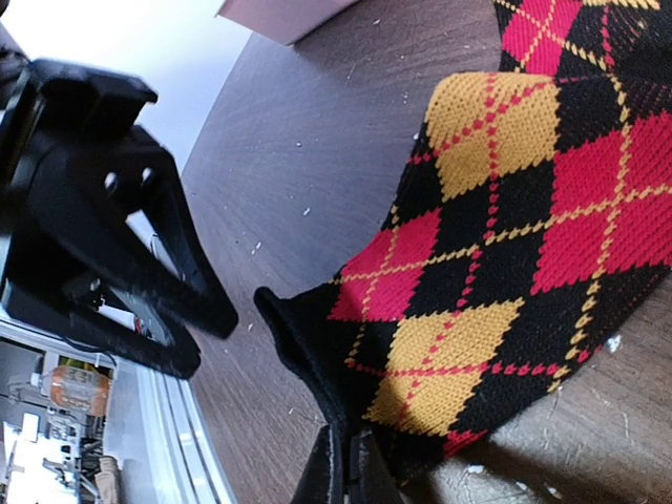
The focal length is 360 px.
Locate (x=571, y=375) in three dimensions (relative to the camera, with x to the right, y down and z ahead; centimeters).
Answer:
(5.3, 2.9, 6.6)

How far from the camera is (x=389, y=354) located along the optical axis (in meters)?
0.10

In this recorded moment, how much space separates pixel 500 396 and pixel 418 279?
4.3cm

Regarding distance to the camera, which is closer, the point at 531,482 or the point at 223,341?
the point at 531,482

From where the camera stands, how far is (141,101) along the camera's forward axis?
0.11 meters

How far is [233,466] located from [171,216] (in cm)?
13.8

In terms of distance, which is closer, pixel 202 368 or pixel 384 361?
pixel 384 361

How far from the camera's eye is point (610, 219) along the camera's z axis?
65 millimetres

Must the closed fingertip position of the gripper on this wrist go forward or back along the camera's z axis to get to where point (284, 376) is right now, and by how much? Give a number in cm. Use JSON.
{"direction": "forward", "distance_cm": 6.1}

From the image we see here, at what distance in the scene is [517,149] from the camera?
0.08 meters

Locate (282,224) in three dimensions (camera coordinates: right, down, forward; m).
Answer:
(-0.033, -0.014, 0.197)

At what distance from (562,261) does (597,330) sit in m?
0.02

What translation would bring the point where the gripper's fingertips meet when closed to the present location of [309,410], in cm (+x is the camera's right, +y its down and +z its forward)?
(-1.4, 0.9, 4.0)

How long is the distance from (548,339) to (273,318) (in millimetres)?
95

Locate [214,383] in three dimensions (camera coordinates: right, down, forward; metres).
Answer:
(-0.082, 0.087, 0.211)

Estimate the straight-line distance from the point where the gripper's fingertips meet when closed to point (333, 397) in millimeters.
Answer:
14

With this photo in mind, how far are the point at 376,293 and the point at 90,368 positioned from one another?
85.3cm

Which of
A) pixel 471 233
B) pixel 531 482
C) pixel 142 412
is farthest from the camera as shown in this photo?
pixel 142 412

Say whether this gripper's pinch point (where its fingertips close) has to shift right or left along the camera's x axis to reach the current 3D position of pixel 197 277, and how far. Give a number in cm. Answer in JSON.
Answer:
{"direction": "left", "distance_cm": 5.3}

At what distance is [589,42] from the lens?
0.245ft

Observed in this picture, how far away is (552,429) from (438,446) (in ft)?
0.10

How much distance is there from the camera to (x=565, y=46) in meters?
0.08

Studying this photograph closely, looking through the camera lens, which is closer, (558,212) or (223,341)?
(558,212)

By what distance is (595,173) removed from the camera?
6.9cm

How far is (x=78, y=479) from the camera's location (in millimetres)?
2250

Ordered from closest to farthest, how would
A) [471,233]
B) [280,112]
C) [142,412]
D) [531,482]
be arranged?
[531,482], [471,233], [280,112], [142,412]

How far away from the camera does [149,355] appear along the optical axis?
10.8cm
